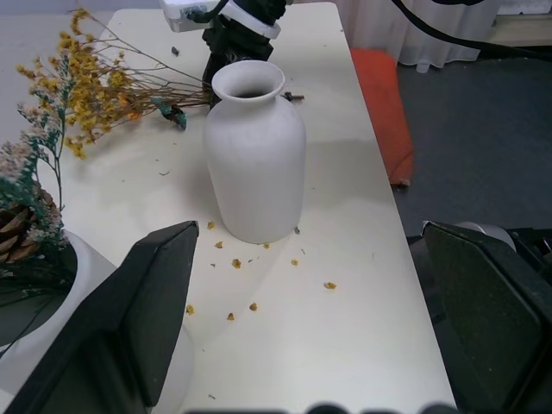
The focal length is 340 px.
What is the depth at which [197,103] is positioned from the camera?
0.429m

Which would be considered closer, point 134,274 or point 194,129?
point 134,274

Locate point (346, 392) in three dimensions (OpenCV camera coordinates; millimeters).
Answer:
(47, 123, 228)

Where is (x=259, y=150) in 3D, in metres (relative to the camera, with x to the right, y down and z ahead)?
(-0.011, -0.039, 0.226)

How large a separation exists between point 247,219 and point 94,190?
18.2cm

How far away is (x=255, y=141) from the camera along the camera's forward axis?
224 mm

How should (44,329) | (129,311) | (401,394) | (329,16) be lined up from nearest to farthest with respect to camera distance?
(129,311), (44,329), (401,394), (329,16)

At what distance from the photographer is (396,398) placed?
0.734 feet

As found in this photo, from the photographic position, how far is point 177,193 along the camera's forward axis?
342 millimetres

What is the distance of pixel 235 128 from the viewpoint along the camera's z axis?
0.222m

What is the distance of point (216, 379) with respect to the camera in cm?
23.6

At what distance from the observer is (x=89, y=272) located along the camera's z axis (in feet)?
0.461

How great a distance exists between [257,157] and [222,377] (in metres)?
0.154

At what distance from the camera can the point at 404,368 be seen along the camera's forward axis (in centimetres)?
23.5

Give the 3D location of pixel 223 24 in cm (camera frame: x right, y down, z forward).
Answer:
(-5.0, -17.5, 32.2)

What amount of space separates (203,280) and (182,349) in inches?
2.58

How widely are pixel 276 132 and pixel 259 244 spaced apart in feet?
0.365

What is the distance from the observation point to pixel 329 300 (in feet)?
0.878

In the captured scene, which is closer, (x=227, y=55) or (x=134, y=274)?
(x=134, y=274)

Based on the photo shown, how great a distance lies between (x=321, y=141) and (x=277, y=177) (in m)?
0.158

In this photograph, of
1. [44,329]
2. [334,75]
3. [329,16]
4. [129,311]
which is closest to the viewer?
[129,311]

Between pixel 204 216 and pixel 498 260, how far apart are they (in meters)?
0.275
